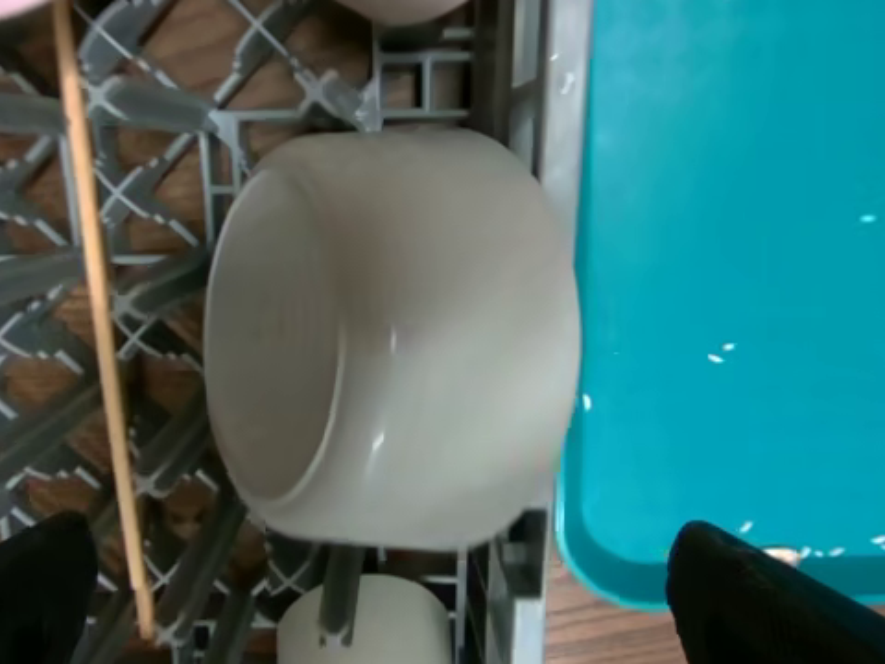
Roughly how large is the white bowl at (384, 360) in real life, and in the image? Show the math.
Physical size ≈ 9.8 cm
Edge pixels: (392, 131), (392, 546)
Apparent size = 546 - 131 = 415 px
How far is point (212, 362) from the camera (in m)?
0.18
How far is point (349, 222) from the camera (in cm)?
12.1
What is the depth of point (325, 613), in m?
0.19
